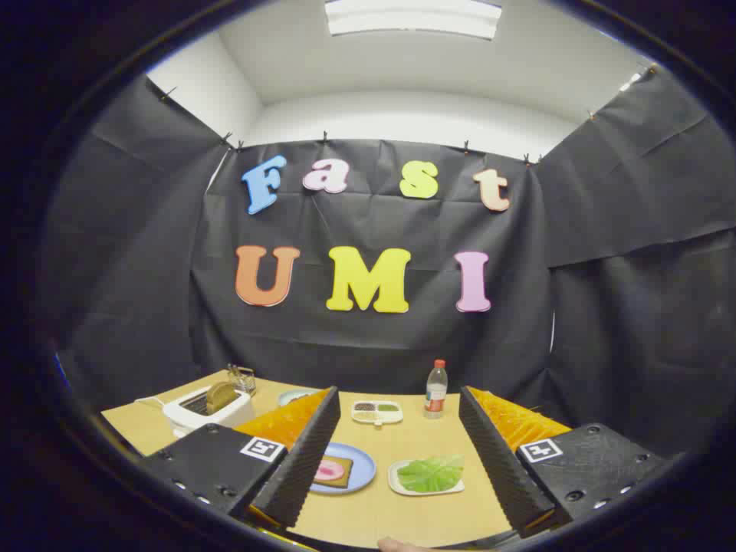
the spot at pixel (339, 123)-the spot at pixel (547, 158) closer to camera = The spot at pixel (547, 158)
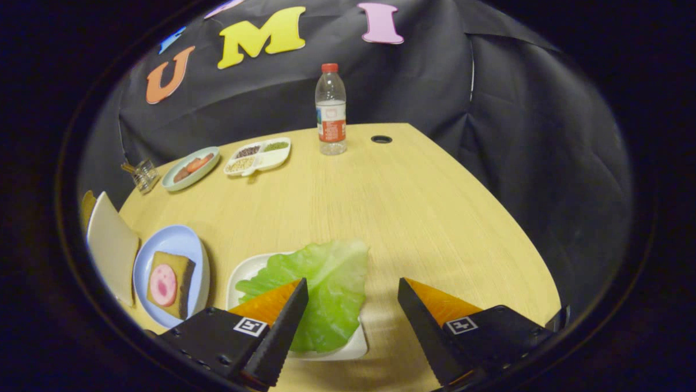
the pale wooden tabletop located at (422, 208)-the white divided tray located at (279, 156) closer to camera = The pale wooden tabletop
